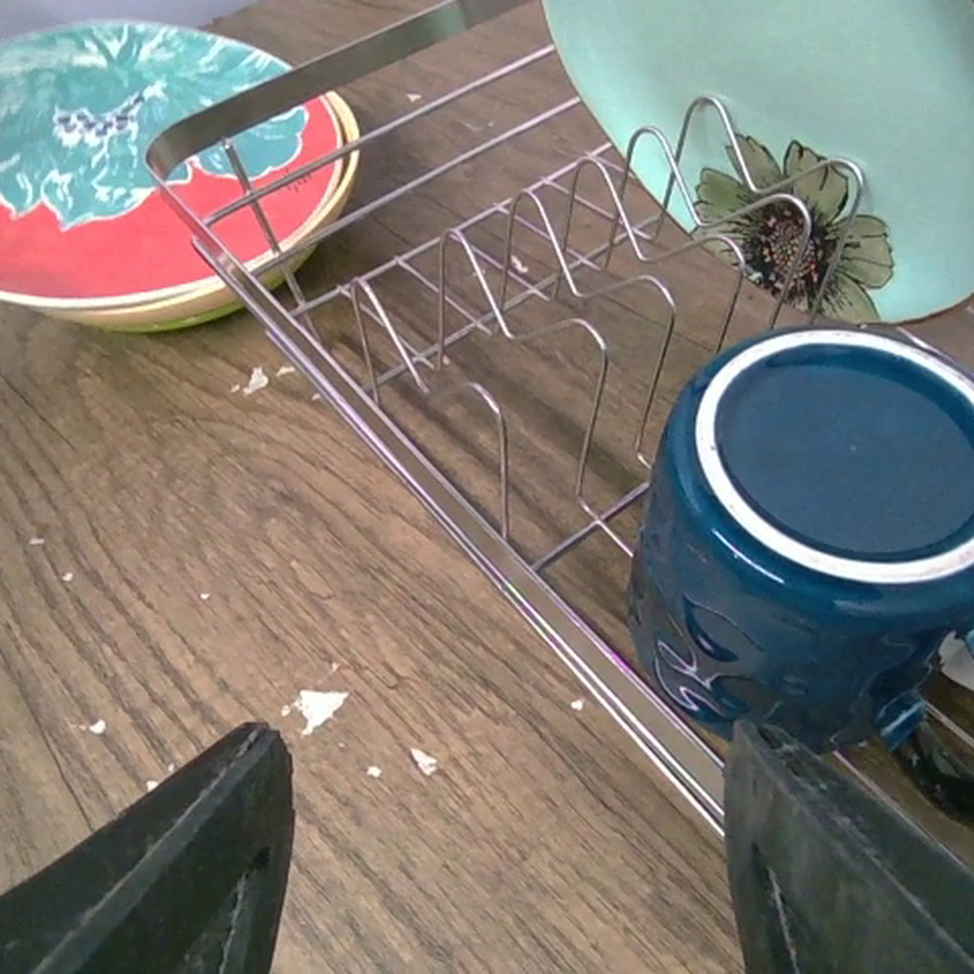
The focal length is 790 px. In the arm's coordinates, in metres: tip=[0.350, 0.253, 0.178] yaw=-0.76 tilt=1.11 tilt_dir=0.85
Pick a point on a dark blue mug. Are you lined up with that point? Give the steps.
Dark blue mug: at (845, 508)
Spot straight below the gripper: (548, 961)
Error right in the image ~ 0.069 m
Error up in the image ~ 0.068 m
Image right, in the arm's axes = (cos(yaw), sin(yaw)) = (cos(-0.76), sin(-0.76)) = (0.725, -0.689)
Image up, in the arm's axes = (-sin(yaw), cos(yaw)) = (0.689, 0.725)
Move = error right * image right + error up * image up = 0.069 * (0.725, -0.689) + 0.068 * (0.689, 0.725) = (0.097, 0.002) m
Target = tip + move = (0.350, 0.253) + (0.097, 0.002) = (0.447, 0.255) m
Length of the move = sqrt(0.097**2 + 0.002**2) = 0.097 m
Lined up (within 0.02 m)? 0.097 >= 0.02, so no
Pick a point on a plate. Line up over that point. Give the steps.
Plate: at (816, 82)
Spot straight below the gripper: (548, 961)
Error right in the image ~ 0.100 m
Error up in the image ~ 0.234 m
Image right, in the arm's axes = (cos(yaw), sin(yaw)) = (cos(-0.76), sin(-0.76)) = (0.725, -0.689)
Image up, in the arm's axes = (-sin(yaw), cos(yaw)) = (0.689, 0.725)
Move = error right * image right + error up * image up = 0.100 * (0.725, -0.689) + 0.234 * (0.689, 0.725) = (0.234, 0.101) m
Target = tip + move = (0.350, 0.253) + (0.234, 0.101) = (0.584, 0.354) m
Length of the move = sqrt(0.234**2 + 0.101**2) = 0.255 m
Already lined up (within 0.02 m)? 0.255 >= 0.02, so no
